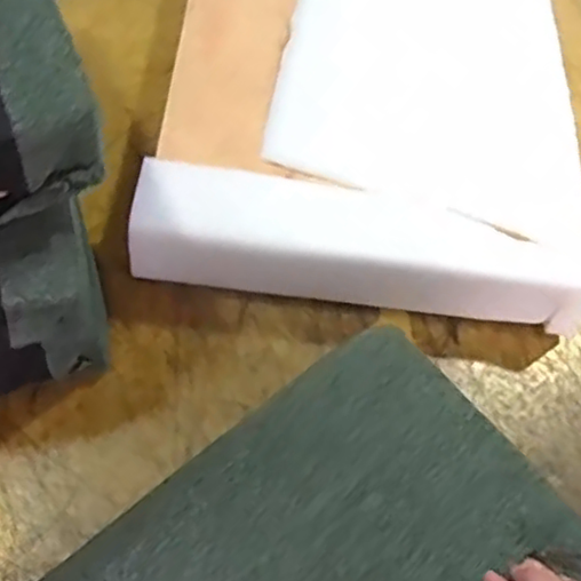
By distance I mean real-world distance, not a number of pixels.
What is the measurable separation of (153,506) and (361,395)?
18.7 cm

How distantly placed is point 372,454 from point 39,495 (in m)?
0.300

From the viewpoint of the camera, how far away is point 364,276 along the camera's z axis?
73.9 cm

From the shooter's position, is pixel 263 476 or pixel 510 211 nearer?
pixel 263 476

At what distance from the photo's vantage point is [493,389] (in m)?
0.754

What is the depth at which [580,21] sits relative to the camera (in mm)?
1049

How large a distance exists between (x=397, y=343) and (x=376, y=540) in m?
0.171

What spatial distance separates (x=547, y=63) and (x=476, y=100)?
101 millimetres

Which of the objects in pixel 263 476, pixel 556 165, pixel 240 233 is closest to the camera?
pixel 263 476

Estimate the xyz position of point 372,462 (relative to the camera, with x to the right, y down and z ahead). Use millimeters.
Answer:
(63, 134, 587)

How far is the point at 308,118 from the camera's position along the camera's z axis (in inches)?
30.95

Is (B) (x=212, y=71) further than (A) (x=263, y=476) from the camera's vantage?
Yes

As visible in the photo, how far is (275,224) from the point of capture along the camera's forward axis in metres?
0.710

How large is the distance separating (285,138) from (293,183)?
0.059m

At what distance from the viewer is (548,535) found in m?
0.590

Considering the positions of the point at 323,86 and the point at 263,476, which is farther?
the point at 323,86

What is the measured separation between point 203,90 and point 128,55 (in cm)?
20.2

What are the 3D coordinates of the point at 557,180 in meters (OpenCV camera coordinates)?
(0.272, -0.113, 0.774)

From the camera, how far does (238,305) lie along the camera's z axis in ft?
2.516

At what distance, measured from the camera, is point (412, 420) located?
613mm

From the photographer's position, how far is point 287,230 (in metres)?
0.712

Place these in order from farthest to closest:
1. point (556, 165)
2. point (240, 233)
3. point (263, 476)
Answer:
point (556, 165)
point (240, 233)
point (263, 476)

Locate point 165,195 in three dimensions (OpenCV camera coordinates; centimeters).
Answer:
(-11.9, -9.1, 70.0)
